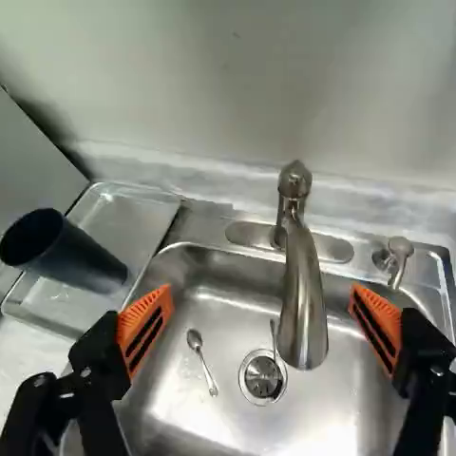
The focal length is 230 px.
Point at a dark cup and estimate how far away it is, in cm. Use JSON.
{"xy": [63, 251], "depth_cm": 30.4}
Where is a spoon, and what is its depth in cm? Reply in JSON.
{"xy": [201, 361], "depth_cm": 55.6}
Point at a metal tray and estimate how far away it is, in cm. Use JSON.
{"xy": [127, 204], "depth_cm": 54.0}
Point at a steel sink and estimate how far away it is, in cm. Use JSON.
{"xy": [203, 313], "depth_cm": 60.4}
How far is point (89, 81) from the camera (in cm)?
38.0
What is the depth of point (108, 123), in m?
0.46
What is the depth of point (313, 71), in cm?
29.4
